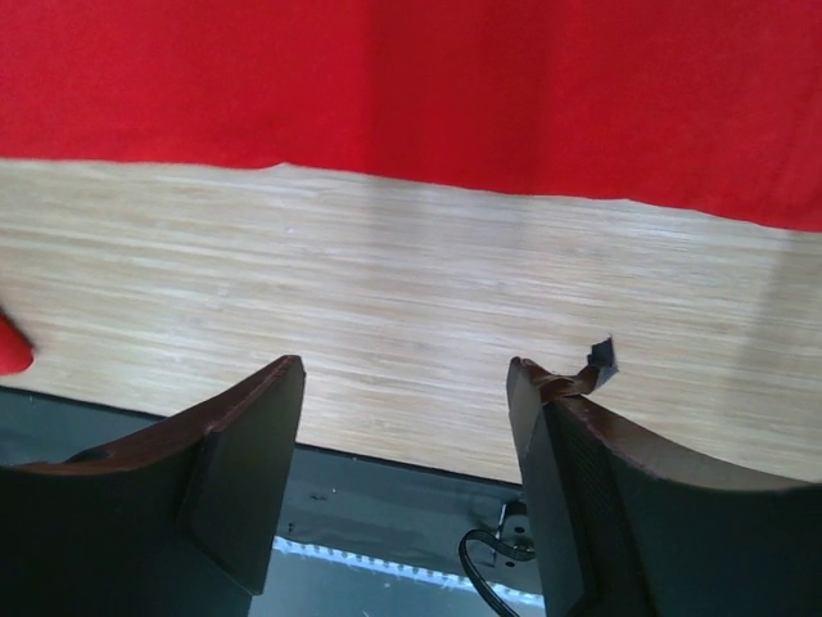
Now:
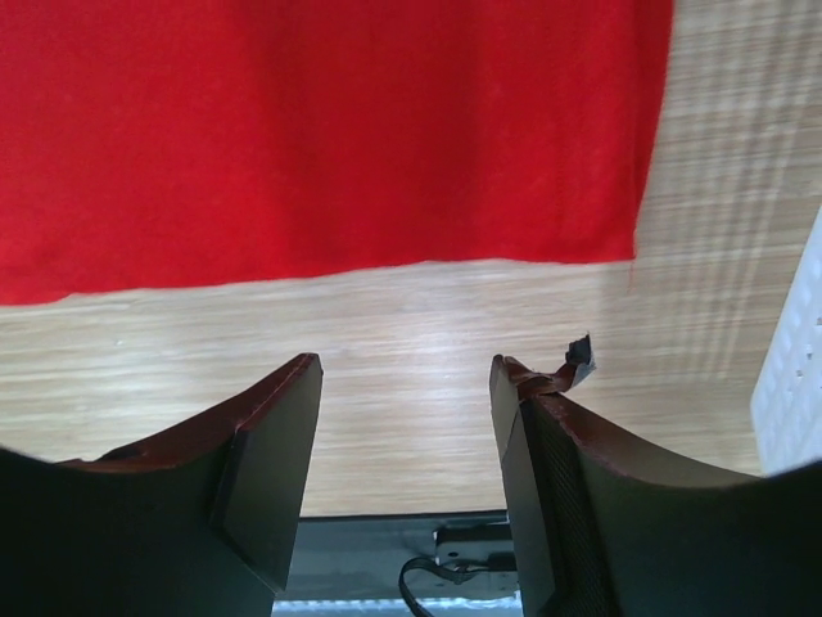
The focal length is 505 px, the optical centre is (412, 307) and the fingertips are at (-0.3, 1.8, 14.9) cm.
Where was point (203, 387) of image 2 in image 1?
[346, 294]
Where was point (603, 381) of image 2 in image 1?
[736, 371]
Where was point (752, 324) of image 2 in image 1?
out of view
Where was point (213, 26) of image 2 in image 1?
out of view
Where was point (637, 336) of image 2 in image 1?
[791, 329]
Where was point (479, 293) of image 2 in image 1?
[654, 250]
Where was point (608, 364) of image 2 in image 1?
[750, 354]
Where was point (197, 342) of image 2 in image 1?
[362, 245]
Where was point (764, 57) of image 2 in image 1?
out of view
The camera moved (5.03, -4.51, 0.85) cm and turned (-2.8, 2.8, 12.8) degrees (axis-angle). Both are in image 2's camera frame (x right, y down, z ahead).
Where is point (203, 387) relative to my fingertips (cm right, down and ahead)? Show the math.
In image 1: (346, 294)
Lens distortion: small
Without the rotation = (346, 294) rotated by (2.8, -2.8, -12.8) degrees = (317, 287)
Disparity in x = 317 − 203 = 114 px
Pixels from centre = 317 − 412 = -95 px
Depth = (focal length × move right − pixels from centre × move ahead) ÷ disparity = (505 × 5.03 − (-95) × 0.85) ÷ 114 = (2540.15 − (-80.75)) ÷ 114 = 2620.9 ÷ 114 = 23.0 cm
Right of the camera = (x − centre x) × depth ÷ focal length = (203 − 412) × 23.0 ÷ 505 = -9.5 cm
Down from the camera = (y − centre y) × depth ÷ focal length = (387 − 307) × 23.0 ÷ 505 = 3.6 cm
From the fingertips = (right, down, depth) − fingertips = (-9.5, 3.6, 23.0) − (-0.3, 1.8, 14.9) = (-9.2, 1.8, 8.1) cm
Would closing now pinch that exact spot? no
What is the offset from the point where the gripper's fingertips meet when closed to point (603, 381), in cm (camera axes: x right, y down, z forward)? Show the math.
In image 1: (736, 371)
Lens distortion: small
Without the rotation = (736, 371) rotated by (2.8, -2.8, -12.8) degrees = (705, 276)
Disparity in y = 276 − 381 = -105 px
Pixels from centre = 276 − 307 = -31 px
Depth = (focal length × move down − pixels from centre × move ahead) ÷ disparity = (505 × (-4.51) − (-31) × 0.85) ÷ (-105) = (-2277.55 − (-26.35)) ÷ (-105) = -2251.2 ÷ (-105) = 21.4 cm
Right of the camera = (x − centre x) × depth ÷ focal length = (603 − 412) × 21.4 ÷ 505 = 8.1 cm
Down from the camera = (y − centre y) × depth ÷ focal length = (381 − 307) × 21.4 ÷ 505 = 3.1 cm
From the fingertips = (right, down, depth) − fingertips = (8.1, 3.1, 21.4) − (-0.3, 1.8, 14.9) = (8.4, 1.3, 6.5) cm
Would closing now pinch that exact spot? no
